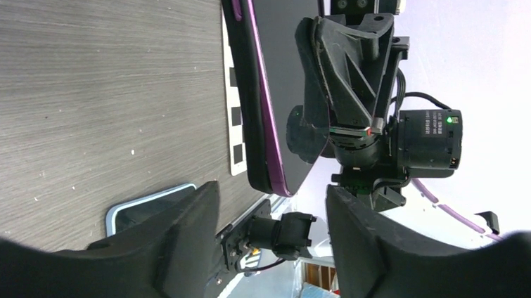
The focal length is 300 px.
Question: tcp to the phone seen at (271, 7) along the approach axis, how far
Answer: 37 millimetres.

